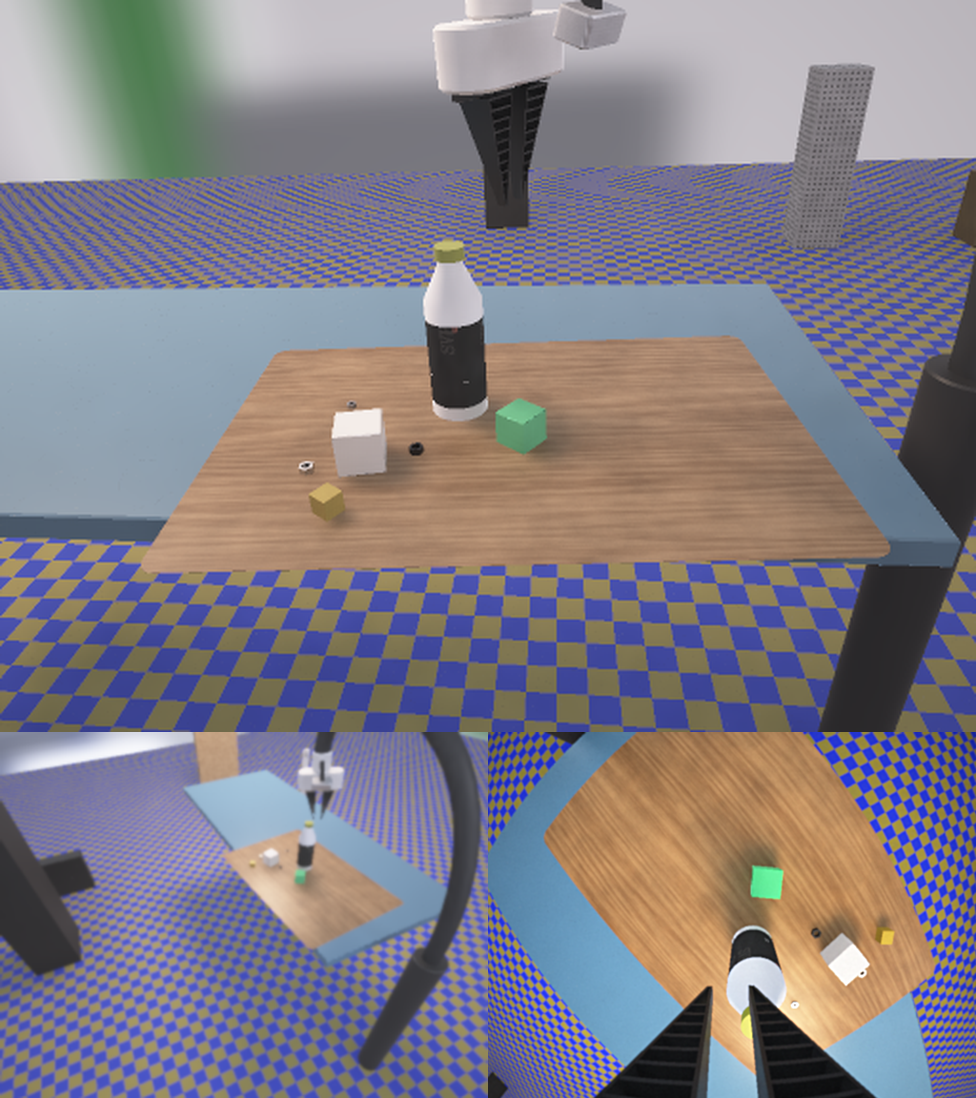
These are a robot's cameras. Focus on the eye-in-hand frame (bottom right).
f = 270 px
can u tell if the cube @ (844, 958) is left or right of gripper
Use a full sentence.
Compared with the jaws, the cube @ (844, 958) is off to the right.
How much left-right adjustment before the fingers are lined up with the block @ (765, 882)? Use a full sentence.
The off-center distance of the block @ (765, 882) from the gripper centerline is 4.4 centimeters right.
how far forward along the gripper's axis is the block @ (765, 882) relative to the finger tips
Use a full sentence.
The along-axis distance from the fingertips to the block @ (765, 882) works out to 19.0 centimeters.
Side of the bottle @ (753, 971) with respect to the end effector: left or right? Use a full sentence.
In this image, the bottle @ (753, 971) sits on the gripper's right.
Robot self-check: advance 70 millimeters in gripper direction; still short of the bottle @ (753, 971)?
yes
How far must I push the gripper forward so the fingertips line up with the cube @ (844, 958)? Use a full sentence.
In the pointing direction, the distance still to close between the jaws and the cube @ (844, 958) is 17.6 centimeters.
